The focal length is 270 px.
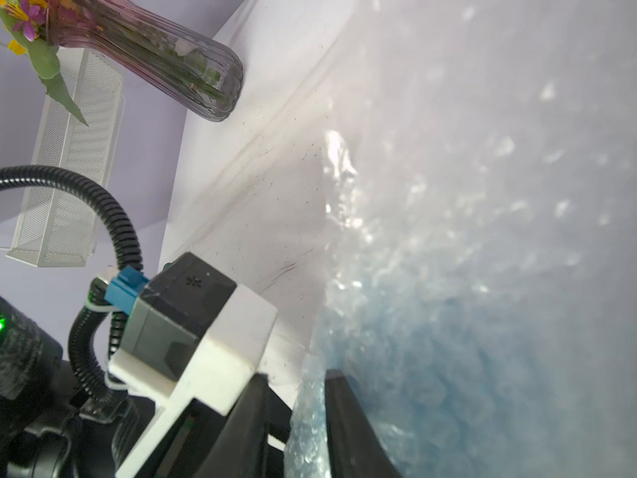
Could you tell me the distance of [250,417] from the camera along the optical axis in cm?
7.2

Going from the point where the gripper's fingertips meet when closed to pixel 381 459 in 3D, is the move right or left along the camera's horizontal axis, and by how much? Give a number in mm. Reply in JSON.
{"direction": "right", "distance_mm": 22}

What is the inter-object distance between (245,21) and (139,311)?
503mm

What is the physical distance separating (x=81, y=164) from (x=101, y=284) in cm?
43.4

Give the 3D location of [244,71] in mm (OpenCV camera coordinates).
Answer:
(-115, -241, 401)

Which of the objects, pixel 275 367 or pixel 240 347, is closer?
pixel 240 347

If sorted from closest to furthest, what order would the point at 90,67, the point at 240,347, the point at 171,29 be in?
1. the point at 240,347
2. the point at 171,29
3. the point at 90,67

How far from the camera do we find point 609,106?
12.7 cm

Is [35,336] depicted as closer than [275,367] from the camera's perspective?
Yes

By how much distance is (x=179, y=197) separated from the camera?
533mm

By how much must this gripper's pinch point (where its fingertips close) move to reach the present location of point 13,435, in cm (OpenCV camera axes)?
(-12.5, 3.1, 1.1)

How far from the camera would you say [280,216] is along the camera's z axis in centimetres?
27.9

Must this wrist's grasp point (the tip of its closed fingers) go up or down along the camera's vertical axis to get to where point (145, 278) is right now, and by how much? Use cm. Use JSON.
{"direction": "up", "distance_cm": 3.4}

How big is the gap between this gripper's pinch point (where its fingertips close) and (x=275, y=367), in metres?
0.171

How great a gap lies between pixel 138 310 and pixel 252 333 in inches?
1.53

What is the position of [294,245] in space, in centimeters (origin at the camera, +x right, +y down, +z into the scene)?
(-2.4, 0.6, 25.7)

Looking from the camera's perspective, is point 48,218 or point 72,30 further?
point 48,218

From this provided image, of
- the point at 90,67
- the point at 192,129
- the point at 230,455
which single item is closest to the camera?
the point at 230,455

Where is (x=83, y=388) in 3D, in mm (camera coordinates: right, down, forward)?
(-124, 73, 131)

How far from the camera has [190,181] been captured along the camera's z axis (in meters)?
0.501

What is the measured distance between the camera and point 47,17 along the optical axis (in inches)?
9.90

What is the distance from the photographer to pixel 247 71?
396mm

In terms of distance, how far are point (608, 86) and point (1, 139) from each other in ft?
2.404

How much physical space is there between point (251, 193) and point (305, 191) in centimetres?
10.2

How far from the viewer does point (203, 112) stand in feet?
1.318

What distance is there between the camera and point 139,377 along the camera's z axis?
90mm

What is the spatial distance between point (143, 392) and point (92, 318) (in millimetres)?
44
